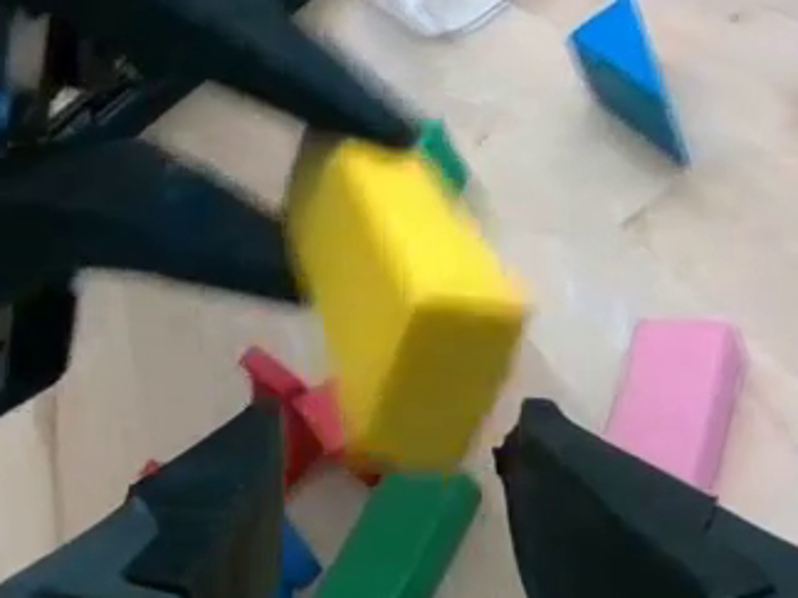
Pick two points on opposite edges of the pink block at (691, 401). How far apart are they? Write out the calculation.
True span ≈ 2.7 cm
Endpoints: (622, 382), (731, 412)
Span in the image = √((731 - 622)² + (412 - 382)²) = 113 px
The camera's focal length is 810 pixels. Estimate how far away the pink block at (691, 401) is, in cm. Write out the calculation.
Depth = focal length · true span / span in the image = 810 · 2.7 / 113 = 19.4 cm
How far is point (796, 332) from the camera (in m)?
0.206
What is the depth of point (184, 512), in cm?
7.0
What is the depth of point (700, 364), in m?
0.201
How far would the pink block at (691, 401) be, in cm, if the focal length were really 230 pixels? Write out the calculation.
Depth = focal length · true span / span in the image = 230 · 2.7 / 113 = 5.5 cm
